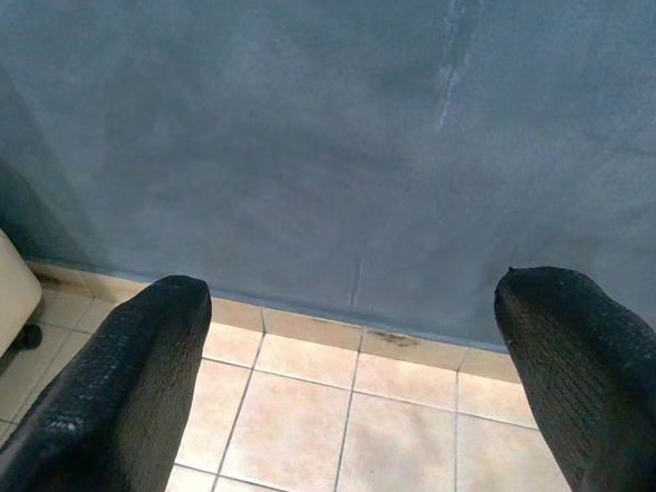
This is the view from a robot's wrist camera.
Quick one: depth of the tan skirting strip at x=333, y=333? [m]
Close to 0.840 m.
Is the spot at x=367, y=428 more remote from the camera than the spot at x=158, y=325?
yep
How much farther than the spot at x=151, y=315 is the spot at x=439, y=209 from the camera? [m]
The spot at x=439, y=209 is 0.493 m farther back.
Report the depth value at the spot at x=300, y=374. [m]
The depth is 0.835 m.
Compare the spot at x=528, y=383 with the spot at x=117, y=117: which one is closer to the camera?
Looks like the spot at x=528, y=383.
Measure the spot at x=158, y=325 to the tan skirting strip at x=333, y=333, straight line. [m]
About 0.782 m.
